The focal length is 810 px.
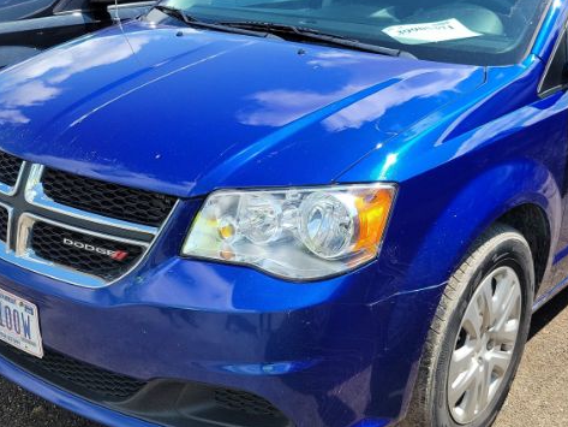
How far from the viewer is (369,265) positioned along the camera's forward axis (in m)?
2.01

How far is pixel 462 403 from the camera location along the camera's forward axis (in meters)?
2.51

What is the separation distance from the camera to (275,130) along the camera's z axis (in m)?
2.18

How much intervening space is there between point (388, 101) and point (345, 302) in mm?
647

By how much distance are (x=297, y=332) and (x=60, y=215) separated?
29.0 inches

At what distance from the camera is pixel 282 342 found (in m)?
1.95

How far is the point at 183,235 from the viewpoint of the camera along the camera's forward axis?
2.04 metres

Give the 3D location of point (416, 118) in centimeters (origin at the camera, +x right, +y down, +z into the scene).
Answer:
(37, -27, 223)

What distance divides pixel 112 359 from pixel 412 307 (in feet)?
2.59

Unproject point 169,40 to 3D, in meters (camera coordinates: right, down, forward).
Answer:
(-0.42, -0.64, 2.99)

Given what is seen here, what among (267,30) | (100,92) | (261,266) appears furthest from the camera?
(267,30)

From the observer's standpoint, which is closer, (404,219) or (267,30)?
(404,219)

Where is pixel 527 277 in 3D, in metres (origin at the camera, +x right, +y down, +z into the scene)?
(0.81, 0.21, 2.64)

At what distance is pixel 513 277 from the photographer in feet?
8.46

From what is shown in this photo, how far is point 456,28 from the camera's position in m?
2.80

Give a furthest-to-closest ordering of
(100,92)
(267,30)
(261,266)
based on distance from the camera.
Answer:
(267,30) > (100,92) > (261,266)

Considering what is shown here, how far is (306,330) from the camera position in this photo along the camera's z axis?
195 cm

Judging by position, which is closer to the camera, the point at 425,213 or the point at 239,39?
the point at 425,213

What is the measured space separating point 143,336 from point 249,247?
34cm

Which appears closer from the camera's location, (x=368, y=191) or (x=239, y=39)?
(x=368, y=191)

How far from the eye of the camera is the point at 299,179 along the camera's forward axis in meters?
2.03

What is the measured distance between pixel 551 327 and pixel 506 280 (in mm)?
1157

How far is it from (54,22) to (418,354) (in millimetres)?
3253
